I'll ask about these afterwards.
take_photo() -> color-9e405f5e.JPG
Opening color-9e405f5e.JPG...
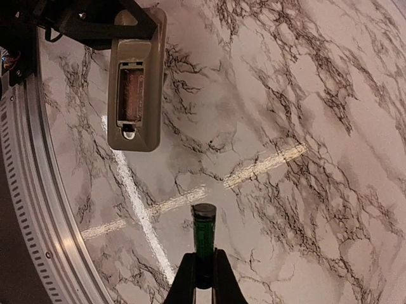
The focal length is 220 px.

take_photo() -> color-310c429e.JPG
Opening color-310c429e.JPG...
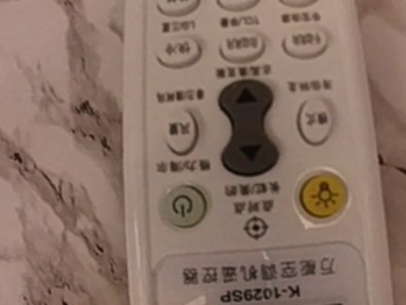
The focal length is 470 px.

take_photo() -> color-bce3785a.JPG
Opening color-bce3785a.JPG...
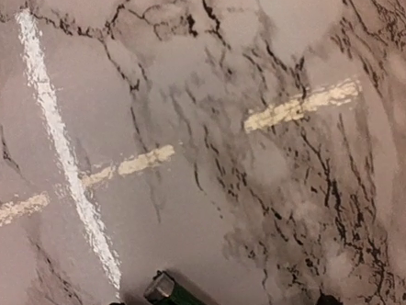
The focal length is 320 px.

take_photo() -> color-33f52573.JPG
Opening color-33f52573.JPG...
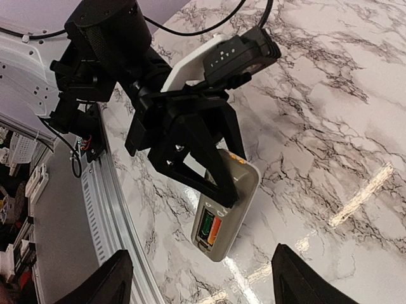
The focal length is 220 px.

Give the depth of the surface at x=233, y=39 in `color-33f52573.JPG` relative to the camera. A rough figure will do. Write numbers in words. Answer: one hundred twenty-four millimetres
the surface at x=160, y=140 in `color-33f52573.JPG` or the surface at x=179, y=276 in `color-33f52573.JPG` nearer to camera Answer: the surface at x=160, y=140 in `color-33f52573.JPG`
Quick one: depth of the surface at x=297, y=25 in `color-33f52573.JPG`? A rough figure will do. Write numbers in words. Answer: three hundred six millimetres
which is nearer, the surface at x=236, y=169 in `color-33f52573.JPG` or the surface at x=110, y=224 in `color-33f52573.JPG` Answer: the surface at x=236, y=169 in `color-33f52573.JPG`
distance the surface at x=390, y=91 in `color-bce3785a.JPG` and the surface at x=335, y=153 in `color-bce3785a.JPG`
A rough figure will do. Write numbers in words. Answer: twenty-seven millimetres
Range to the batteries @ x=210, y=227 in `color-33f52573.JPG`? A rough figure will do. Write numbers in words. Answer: two hundred seven millimetres
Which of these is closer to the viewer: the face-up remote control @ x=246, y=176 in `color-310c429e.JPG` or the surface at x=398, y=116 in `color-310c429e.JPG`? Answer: the face-up remote control @ x=246, y=176 in `color-310c429e.JPG`
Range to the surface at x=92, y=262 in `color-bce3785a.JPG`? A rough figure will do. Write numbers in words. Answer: ninety-four millimetres
